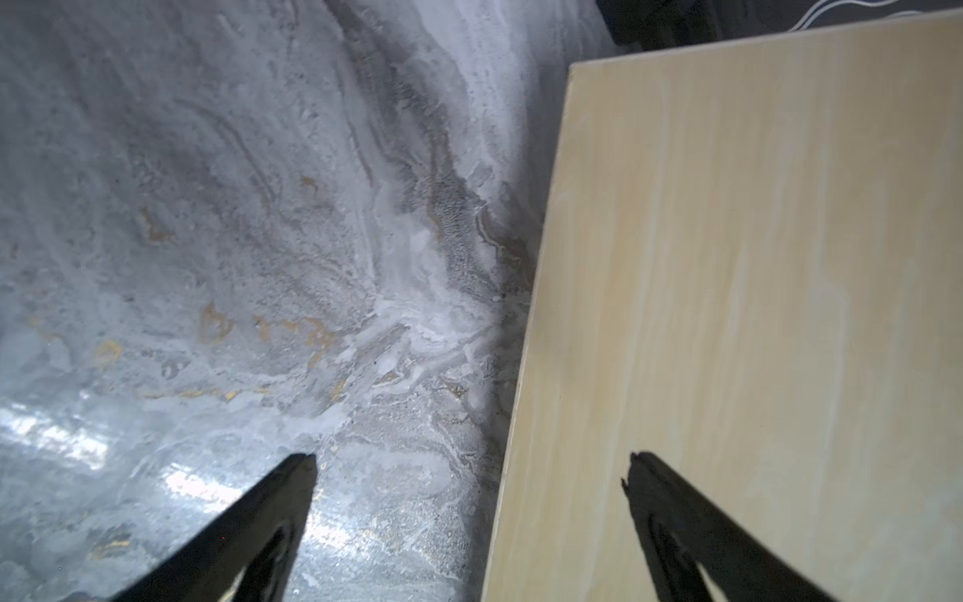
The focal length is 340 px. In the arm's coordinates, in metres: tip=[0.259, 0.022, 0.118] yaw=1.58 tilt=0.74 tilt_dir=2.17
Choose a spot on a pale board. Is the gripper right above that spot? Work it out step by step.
Pale board: at (744, 339)
Spot straight below the gripper: (350, 367)
Error right in the picture: about 0.126 m
Error up in the picture: about 0.023 m
Picture right, in the arm's axes = (cos(yaw), sin(yaw)) = (cos(1.58), sin(1.58)) = (-0.009, 1.000)
Picture up, in the arm's axes = (-sin(yaw), cos(yaw)) = (-1.000, -0.009)
Move = error right * picture right + error up * picture up = 0.126 * (-0.009, 1.000) + 0.023 * (-1.000, -0.009) = (-0.024, 0.126) m
Goal = tip + move = (0.259, 0.022) + (-0.024, 0.126) = (0.235, 0.148) m
Length of the move = sqrt((-0.024)^2 + 0.126^2) = 0.128 m
Lined up (within 0.02 m)? 0.128 >= 0.02, so no
